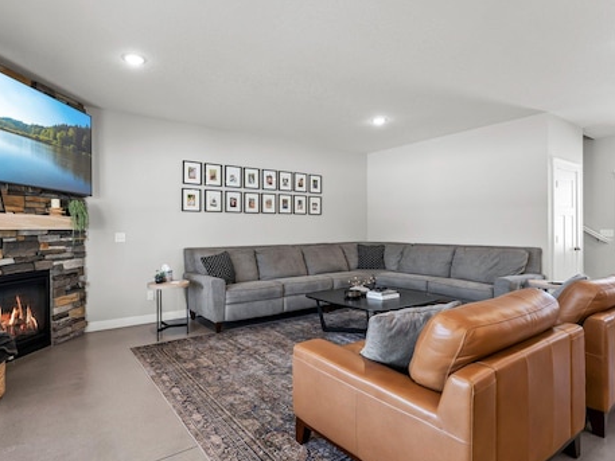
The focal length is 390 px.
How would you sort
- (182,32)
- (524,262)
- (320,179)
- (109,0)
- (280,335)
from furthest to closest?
1. (320,179)
2. (524,262)
3. (280,335)
4. (182,32)
5. (109,0)

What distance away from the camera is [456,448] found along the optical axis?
1.28 m

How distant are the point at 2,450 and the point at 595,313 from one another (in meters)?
3.31

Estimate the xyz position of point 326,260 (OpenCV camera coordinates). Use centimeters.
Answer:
(26, 45, 584)

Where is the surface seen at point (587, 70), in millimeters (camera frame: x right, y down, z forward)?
(2375, -1366, 3577)

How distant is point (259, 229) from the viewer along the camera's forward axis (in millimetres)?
5581

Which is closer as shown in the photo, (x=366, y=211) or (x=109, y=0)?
(x=109, y=0)

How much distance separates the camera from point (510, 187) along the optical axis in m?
5.19

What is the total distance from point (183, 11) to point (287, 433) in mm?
2608

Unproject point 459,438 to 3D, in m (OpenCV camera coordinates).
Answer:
(0.49, 0.68, 1.28)

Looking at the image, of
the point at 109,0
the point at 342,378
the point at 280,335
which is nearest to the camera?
the point at 342,378

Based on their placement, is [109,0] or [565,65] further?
[565,65]

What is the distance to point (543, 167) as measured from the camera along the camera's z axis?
4861 millimetres

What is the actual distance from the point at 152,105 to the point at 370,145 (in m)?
3.56

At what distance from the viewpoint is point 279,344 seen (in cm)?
377

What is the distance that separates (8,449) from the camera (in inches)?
73.8

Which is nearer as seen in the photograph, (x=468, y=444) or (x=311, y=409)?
(x=468, y=444)

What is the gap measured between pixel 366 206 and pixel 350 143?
4.34 feet

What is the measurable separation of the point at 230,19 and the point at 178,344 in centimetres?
289

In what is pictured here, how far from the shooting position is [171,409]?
238 centimetres

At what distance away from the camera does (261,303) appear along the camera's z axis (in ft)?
14.5

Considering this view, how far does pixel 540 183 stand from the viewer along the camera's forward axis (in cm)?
491

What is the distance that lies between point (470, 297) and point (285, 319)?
2.19 meters
